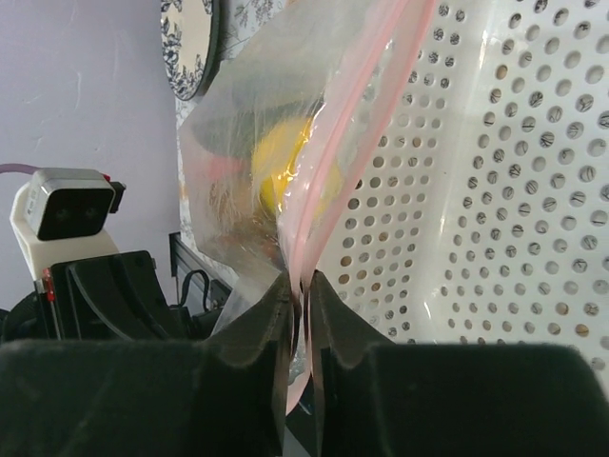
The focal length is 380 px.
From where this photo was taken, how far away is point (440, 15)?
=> 188 millimetres
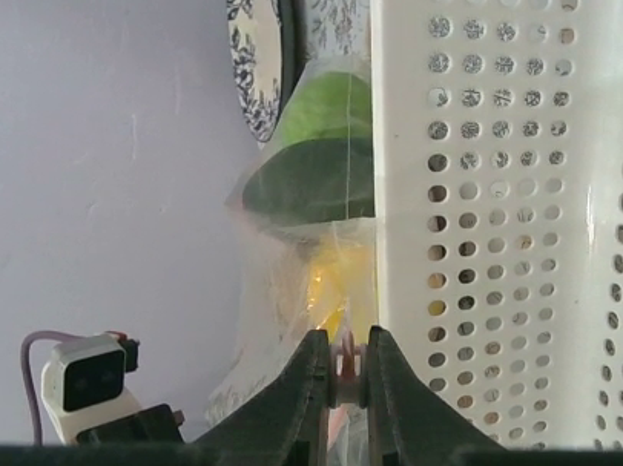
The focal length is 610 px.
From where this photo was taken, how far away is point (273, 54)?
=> 609 millimetres
